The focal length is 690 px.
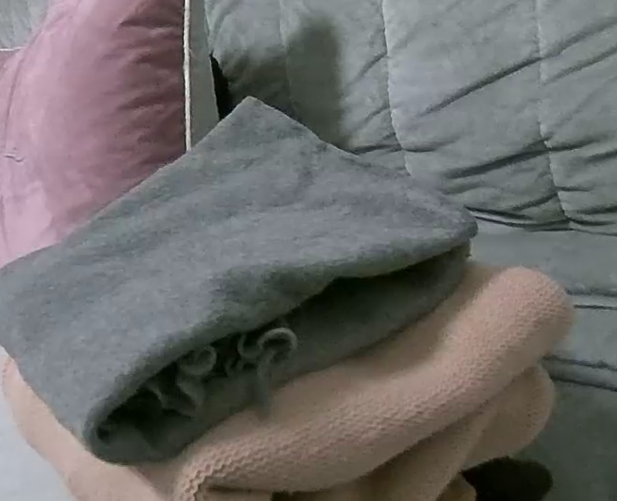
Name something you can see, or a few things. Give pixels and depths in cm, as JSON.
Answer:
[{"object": "grey garment", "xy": [238, 278], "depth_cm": 23.1}]

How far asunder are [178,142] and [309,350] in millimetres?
311

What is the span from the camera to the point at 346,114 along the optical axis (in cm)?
56.5

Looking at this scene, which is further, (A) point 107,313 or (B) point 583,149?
(B) point 583,149

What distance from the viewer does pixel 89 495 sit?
252mm

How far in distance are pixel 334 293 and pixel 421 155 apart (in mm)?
280

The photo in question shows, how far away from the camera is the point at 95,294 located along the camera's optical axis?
27.1cm

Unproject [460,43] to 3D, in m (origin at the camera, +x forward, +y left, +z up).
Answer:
(0.445, -0.102, 0.142)

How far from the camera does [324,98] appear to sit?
1.910 ft

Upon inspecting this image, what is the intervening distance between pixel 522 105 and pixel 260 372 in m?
0.279

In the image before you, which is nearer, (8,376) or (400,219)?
(400,219)

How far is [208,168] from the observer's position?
35.0 cm

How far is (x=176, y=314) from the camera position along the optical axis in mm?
221

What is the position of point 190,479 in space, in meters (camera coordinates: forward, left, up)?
(0.202, 0.036, -0.070)

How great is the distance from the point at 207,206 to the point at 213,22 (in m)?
0.438

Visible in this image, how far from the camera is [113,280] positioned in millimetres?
279

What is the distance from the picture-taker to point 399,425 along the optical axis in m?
0.239

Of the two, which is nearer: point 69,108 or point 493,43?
point 493,43
